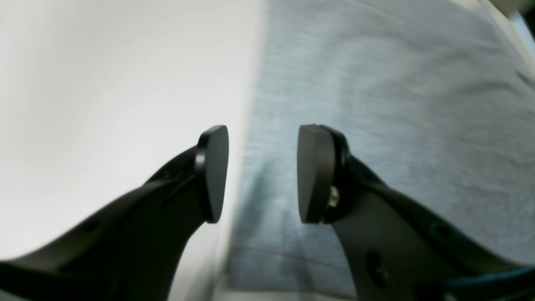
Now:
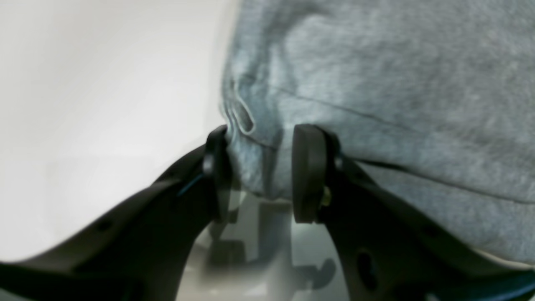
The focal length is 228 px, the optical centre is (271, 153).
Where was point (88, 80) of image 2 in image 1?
[143, 36]
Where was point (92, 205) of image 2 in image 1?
[143, 97]
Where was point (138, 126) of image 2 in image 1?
[171, 59]
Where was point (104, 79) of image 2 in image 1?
[152, 37]
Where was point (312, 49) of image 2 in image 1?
[262, 31]
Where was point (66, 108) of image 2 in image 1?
[129, 48]
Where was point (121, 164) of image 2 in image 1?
[161, 77]
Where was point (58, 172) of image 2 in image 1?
[123, 78]
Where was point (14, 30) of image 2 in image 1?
[101, 11]
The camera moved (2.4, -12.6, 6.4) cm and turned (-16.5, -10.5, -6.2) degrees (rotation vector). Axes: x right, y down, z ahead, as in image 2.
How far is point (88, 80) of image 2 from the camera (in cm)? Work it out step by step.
In image 1: (143, 36)
Lens distortion: small
Corrected for the turn = (143, 36) rotated by (16.5, 10.5, 6.2) degrees = (190, -62)
Shift in y = -62 - 80 = -142 px
Pixels from centre = -62 - 153 = -215 px
Depth = (focal length * move down - pixels from centre * move ahead) / shift = (228 * (-12.6) - (-215) * 6.4) / (-142) = (-2872.8 - (-1376)) / (-142) = -1496.8 / (-142) = 10.5 cm
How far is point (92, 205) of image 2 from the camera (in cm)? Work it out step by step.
In image 1: (143, 97)
Lens distortion: small
Corrected for the turn = (143, 97) rotated by (16.5, 10.5, 6.2) degrees = (192, 16)
Shift in y = 16 - 205 = -189 px
Pixels from centre = 16 - 153 = -137 px
Depth = (focal length * move down - pixels from centre * move ahead) / shift = (228 * (-12.6) - (-137) * 6.4) / (-189) = (-2872.8 - (-876.8)) / (-189) = -1996 / (-189) = 10.6 cm
